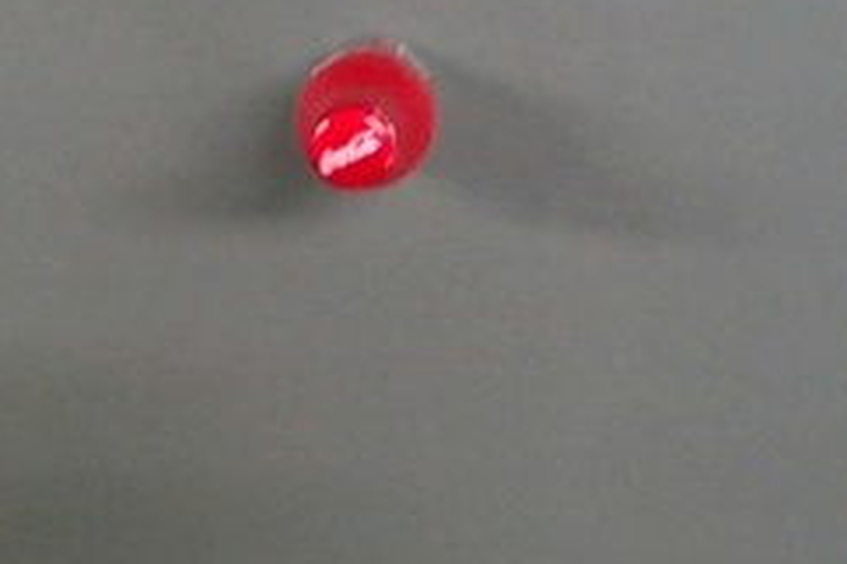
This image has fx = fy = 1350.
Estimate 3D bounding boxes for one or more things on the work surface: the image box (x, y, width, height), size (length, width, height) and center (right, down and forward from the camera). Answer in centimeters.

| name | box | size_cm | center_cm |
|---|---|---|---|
| red bottle | [294, 42, 144, 151] | [4.6, 4.3, 15.4] | [-2.0, -7.0, 51.9] |

